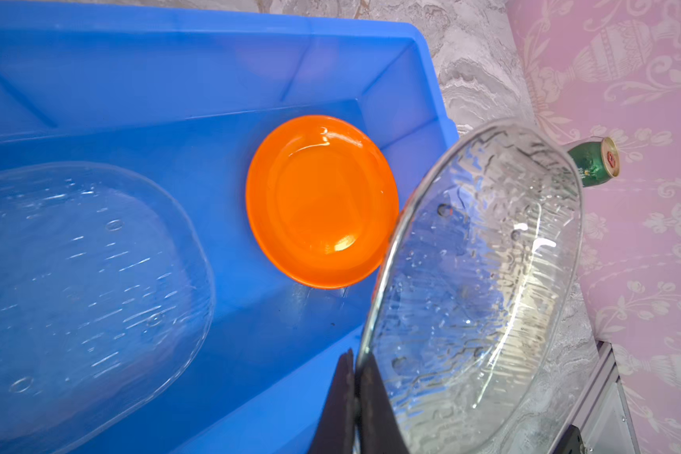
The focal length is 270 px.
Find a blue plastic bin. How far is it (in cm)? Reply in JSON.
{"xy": [157, 93], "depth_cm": 16.8}
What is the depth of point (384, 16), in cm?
33.9
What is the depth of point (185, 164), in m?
0.205
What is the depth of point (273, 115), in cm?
24.4
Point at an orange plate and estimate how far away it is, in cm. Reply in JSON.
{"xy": [320, 183], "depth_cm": 25.2}
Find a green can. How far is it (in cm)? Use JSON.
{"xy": [594, 155], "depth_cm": 35.9}
